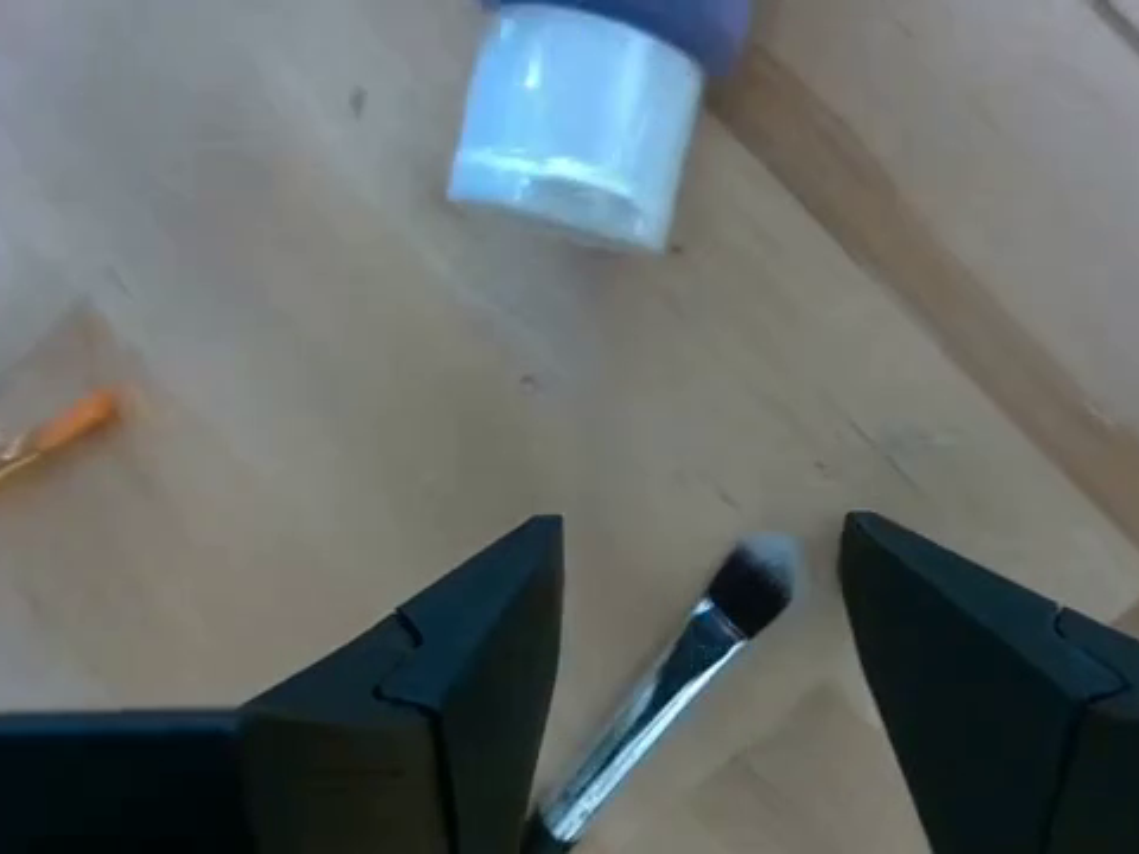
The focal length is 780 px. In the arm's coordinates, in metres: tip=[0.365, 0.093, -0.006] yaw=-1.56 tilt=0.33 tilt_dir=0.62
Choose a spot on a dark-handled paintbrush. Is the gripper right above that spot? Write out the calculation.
Dark-handled paintbrush: pixel (689, 653)
Where the gripper would land: (725, 544)
Offset right in the image ≈ -0.005 m
Offset up in the image ≈ -0.017 m
Image right, in the arm's axes = (cos(yaw), sin(yaw)) = (cos(-1.56), sin(-1.56)) = (0.011, -1.000)
Image up, in the arm's axes = (-sin(yaw), cos(yaw)) = (1.000, 0.011)
Move = offset right × image right + offset up × image up = -0.005 × (0.011, -1.000) + (-0.017) × (1.000, 0.011) = (-0.017, 0.005) m
New position = tip + move = (0.365, 0.093) + (-0.017, 0.005) = (0.348, 0.098) m
Length of the move = √((-0.017)² + 0.005²) = 0.018 m
Lined up (within 0.02 m)? 0.018 < 0.02, so yes
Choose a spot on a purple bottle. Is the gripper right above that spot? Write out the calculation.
Purple bottle: pixel (582, 119)
Where the gripper would land: (725, 544)
Offset right in the image ≈ -0.013 m
Offset up in the image ≈ 0.052 m
Image right, in the arm's axes = (cos(yaw), sin(yaw)) = (cos(-1.56), sin(-1.56)) = (0.011, -1.000)
Image up, in the arm's axes = (-sin(yaw), cos(yaw)) = (1.000, 0.011)
Move = offset right × image right + offset up × image up = -0.013 × (0.011, -1.000) + 0.052 × (1.000, 0.011) = (0.052, 0.014) m
New position = tip + move = (0.365, 0.093) + (0.052, 0.014) = (0.417, 0.107) m
Length of the move = √(0.052² + 0.014²) = 0.054 m
Lined up (within 0.02 m)? 0.054 ≥ 0.02, so no
